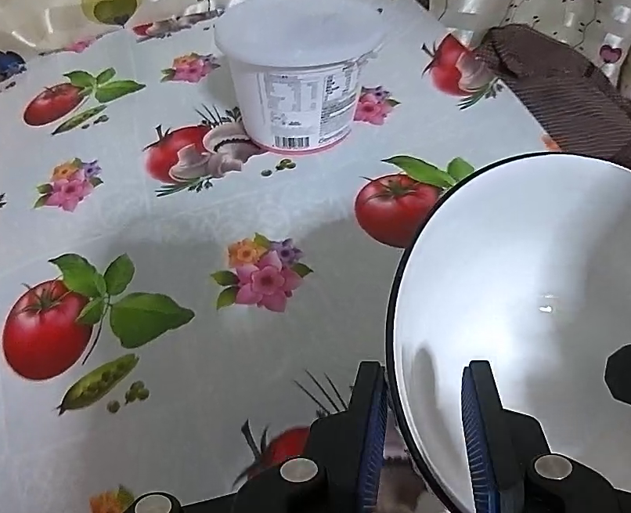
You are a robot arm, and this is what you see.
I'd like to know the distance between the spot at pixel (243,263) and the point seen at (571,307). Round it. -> Approx. 0.19 meters.
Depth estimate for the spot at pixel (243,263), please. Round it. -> Approx. 0.29 meters.
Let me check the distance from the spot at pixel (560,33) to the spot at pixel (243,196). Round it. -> Approx. 0.69 meters.
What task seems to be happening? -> The gripper seems to be grasping or moving a round white object by its dark rim.
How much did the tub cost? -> The photo can't show what the tub cost.
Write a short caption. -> A black gripper holds the dark rim of a round white object over a table covered with a tomato and flower print.
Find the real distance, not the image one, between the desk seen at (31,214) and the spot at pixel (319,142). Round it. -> Approx. 0.22 meters.
